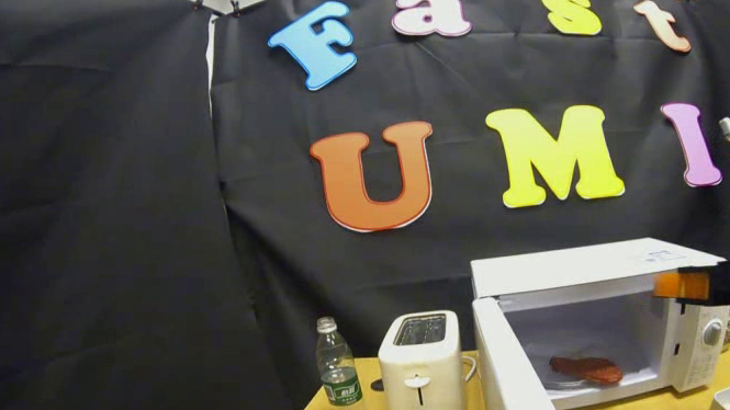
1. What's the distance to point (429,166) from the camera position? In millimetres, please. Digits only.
843
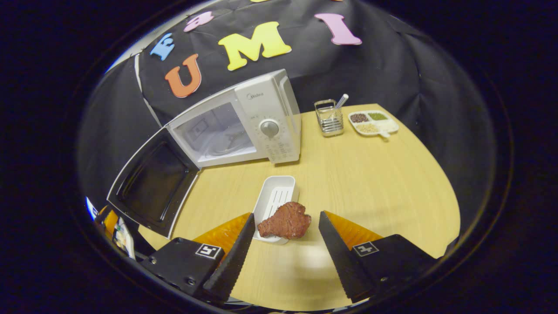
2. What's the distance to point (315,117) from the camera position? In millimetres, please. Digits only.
566
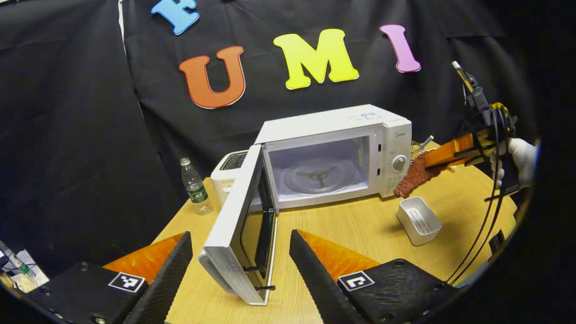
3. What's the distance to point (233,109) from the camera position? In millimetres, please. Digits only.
821
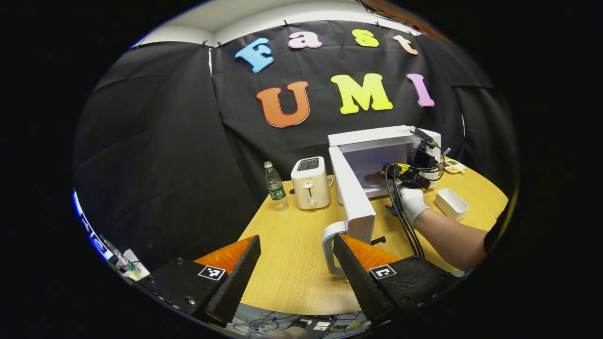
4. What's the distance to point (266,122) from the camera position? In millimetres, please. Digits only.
800
